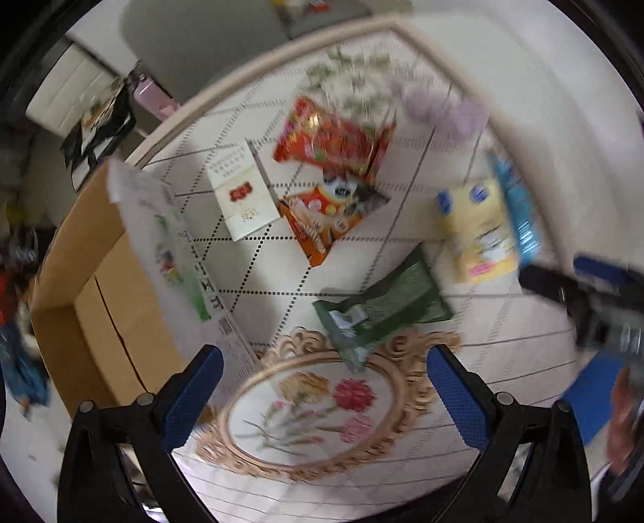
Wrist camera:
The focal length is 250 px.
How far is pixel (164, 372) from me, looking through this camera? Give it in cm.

25.6 cm.

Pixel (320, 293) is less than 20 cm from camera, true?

No.

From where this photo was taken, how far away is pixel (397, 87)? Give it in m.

0.239 m.

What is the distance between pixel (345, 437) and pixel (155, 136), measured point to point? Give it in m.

0.483 m.

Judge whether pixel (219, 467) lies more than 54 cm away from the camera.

No.

